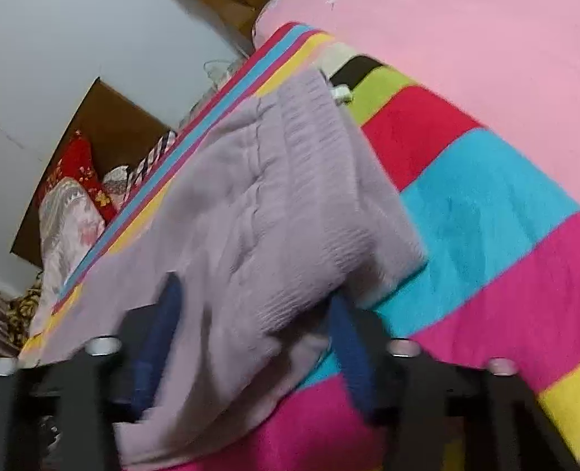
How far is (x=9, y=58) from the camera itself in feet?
3.665

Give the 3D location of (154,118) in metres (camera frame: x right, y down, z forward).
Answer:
(-0.651, -0.559, 1.508)

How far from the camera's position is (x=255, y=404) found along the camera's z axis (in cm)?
14.4

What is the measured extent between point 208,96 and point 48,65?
84.8 cm

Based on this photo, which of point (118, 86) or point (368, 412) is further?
point (118, 86)

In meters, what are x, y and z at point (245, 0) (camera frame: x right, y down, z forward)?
(-0.152, -0.900, 1.103)

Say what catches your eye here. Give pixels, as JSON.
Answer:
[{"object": "pants", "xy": [282, 230]}]

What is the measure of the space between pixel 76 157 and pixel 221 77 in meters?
0.822

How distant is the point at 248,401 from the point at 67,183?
153.3cm

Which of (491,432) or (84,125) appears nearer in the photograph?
(491,432)

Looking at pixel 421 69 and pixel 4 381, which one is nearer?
pixel 4 381

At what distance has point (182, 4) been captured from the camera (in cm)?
120.0

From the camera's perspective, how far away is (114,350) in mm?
71

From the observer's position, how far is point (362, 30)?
0.431m

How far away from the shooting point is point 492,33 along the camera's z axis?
0.778 ft

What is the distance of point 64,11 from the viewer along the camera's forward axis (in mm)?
1070

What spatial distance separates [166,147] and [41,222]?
81.5cm

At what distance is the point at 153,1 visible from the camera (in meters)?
1.161
